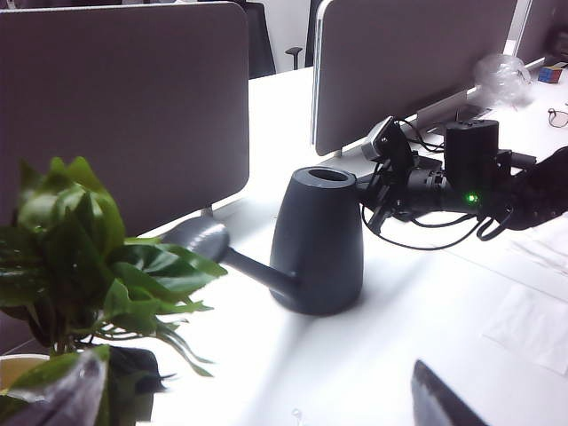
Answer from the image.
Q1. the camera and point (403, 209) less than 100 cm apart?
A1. yes

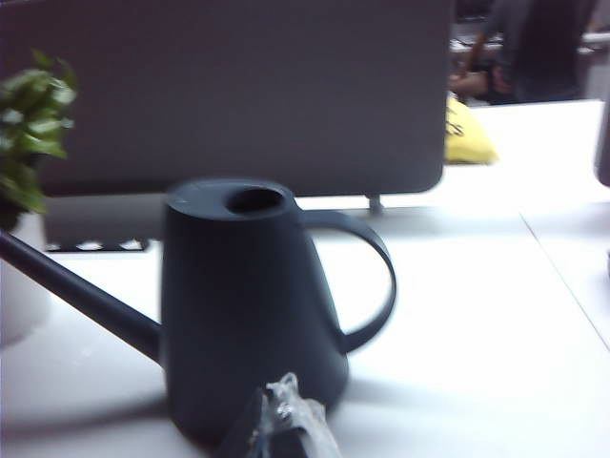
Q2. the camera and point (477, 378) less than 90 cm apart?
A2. yes

